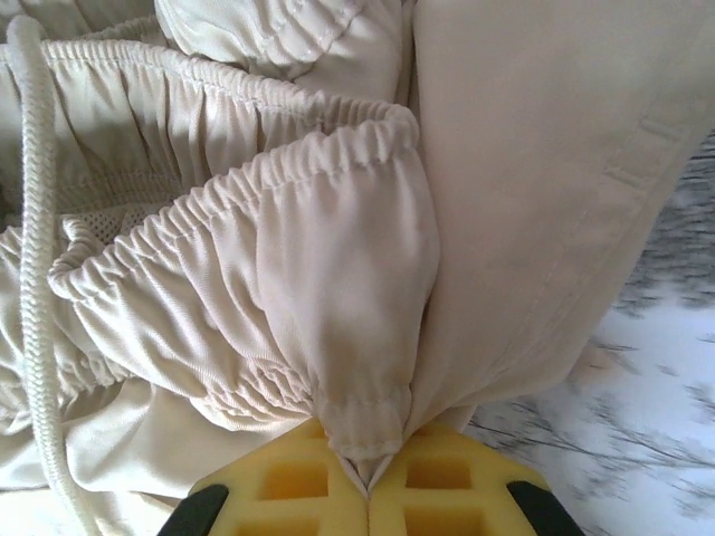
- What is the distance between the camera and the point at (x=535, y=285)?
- 9.0 centimetres
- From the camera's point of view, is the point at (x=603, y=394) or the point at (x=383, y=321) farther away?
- the point at (x=603, y=394)
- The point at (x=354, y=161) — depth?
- 7.6 centimetres
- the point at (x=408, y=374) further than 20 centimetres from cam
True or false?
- false
